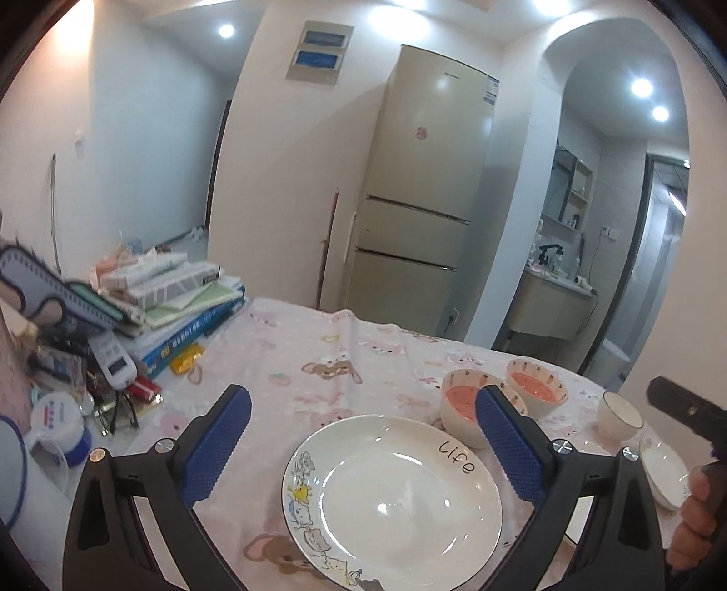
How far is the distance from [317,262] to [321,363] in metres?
1.39

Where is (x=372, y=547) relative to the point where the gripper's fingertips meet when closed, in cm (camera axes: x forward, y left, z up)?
(3.9, -0.8, -16.7)

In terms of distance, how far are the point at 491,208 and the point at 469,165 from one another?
1.470ft

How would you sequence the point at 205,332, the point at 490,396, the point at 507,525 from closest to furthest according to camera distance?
the point at 490,396 → the point at 507,525 → the point at 205,332

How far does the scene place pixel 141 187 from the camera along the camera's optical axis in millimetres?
1952

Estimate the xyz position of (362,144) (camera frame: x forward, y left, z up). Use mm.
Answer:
(1480, 2, 978)

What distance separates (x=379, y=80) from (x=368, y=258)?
117.8 centimetres

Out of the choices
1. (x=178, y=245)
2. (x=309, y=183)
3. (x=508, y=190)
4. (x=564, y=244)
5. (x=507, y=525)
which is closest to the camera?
(x=507, y=525)

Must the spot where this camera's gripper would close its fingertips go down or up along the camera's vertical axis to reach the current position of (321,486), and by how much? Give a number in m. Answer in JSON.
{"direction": "down", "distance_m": 0.131}

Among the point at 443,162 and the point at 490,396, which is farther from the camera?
the point at 443,162

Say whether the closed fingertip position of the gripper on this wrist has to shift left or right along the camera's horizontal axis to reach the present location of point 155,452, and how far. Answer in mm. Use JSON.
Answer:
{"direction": "left", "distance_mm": 60}

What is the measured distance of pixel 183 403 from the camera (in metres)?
0.26

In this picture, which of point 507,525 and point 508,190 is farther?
point 508,190

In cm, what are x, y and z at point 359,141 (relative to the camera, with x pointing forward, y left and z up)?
(147.2, 2.1, 99.4)

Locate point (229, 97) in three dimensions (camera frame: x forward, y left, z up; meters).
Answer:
(2.835, 1.923, 3.019)

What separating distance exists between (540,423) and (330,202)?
1.57 metres

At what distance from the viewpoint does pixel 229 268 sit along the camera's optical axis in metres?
1.72

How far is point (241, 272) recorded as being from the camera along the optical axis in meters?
1.74

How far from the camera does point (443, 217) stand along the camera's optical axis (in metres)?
1.24

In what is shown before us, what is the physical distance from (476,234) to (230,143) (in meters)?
1.67

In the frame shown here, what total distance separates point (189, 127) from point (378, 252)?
3.06m

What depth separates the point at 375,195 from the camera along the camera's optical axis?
117.1 centimetres

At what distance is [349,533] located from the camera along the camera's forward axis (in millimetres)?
180

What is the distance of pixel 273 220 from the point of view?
1616 millimetres

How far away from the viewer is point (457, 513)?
0.692 feet

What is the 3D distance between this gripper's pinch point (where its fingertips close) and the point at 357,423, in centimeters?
17.2

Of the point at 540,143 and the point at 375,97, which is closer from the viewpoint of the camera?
the point at 540,143
